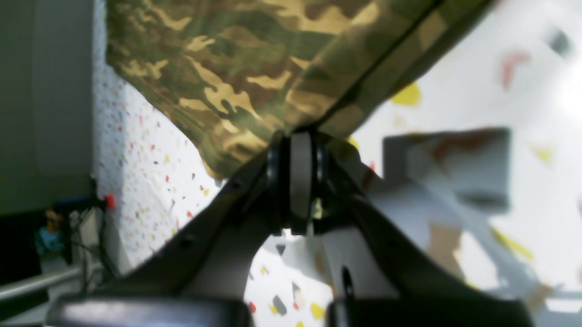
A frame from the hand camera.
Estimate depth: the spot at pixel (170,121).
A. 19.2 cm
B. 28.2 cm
B
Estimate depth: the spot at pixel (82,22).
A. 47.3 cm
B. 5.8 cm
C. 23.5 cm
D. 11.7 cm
A
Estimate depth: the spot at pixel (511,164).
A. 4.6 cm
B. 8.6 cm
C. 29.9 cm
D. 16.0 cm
B
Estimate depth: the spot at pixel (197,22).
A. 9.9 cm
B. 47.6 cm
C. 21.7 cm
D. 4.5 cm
C
